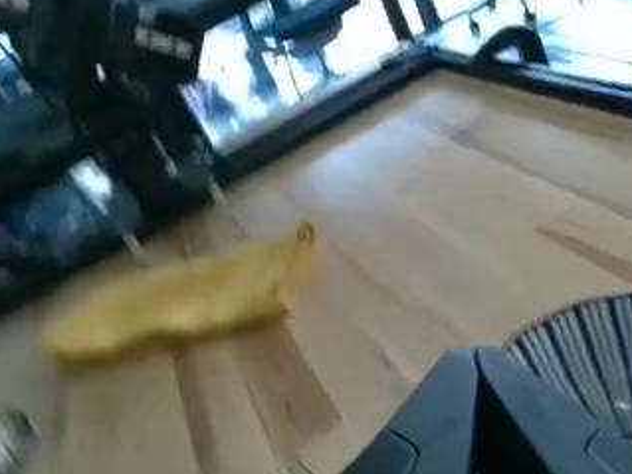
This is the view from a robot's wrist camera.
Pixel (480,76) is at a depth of 28.7 in.
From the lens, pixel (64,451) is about 18.6 in away.
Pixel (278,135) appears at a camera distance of 31.4 in.
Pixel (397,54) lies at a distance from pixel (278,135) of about 8.0 in.
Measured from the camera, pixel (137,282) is 24.4 in away.
